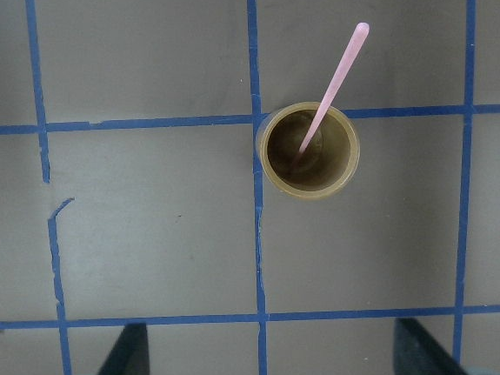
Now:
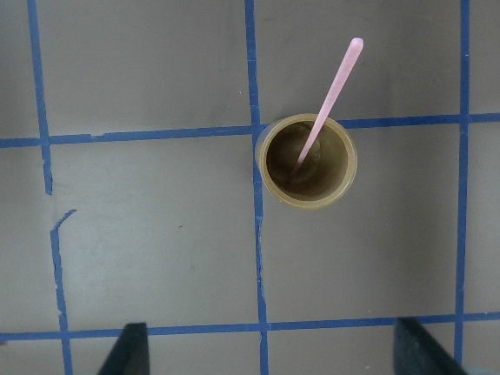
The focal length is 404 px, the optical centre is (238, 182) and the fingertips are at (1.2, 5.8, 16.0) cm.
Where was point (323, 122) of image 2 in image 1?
[326, 111]
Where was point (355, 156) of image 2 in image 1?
[357, 146]
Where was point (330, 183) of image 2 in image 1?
[331, 173]
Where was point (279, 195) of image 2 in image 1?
[280, 185]
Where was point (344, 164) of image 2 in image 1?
[347, 154]
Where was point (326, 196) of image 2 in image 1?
[327, 186]
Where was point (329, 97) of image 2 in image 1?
[332, 85]
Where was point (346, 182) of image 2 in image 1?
[348, 172]
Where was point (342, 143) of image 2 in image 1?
[344, 133]
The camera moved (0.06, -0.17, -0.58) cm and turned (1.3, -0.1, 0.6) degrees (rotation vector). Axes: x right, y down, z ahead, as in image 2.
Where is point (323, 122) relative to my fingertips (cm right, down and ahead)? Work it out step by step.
Same point in image 1: (326, 111)
Lens distortion: small
Without the rotation = (326, 111) rotated by (-1.3, 0.1, -0.6) degrees = (326, 119)
Parallax in x = 326 - 323 = 3 px, too small to triangulate
Depth ≈ 32.8 cm
Right of the camera = (x - centre x) × depth / focal length = (323 - 238) × 32.8 / 404 = 6.9 cm
Down from the camera = (y - centre y) × depth / focal length = (122 - 182) × 32.8 / 404 = -4.9 cm
Offset = (right, down, depth) - fingertips = (6.9, -4.9, 32.8) - (1.2, 5.8, 16.0) = (5.7, -10.7, 16.8) cm
Between the fingers? no
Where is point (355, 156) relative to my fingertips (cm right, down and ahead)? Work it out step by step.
Same point in image 1: (357, 146)
Lens distortion: small
Without the rotation = (357, 146) rotated by (-1.3, 0.1, -0.6) degrees = (357, 154)
Parallax in x = 357 - 355 = 2 px, too small to triangulate
Depth ≈ 33.7 cm
Right of the camera = (x - centre x) × depth / focal length = (355 - 238) × 33.7 / 404 = 9.8 cm
Down from the camera = (y - centre y) × depth / focal length = (156 - 182) × 33.7 / 404 = -2.2 cm
Offset = (right, down, depth) - fingertips = (9.8, -2.2, 33.7) - (1.2, 5.8, 16.0) = (8.6, -8.0, 17.7) cm
Between the fingers? no
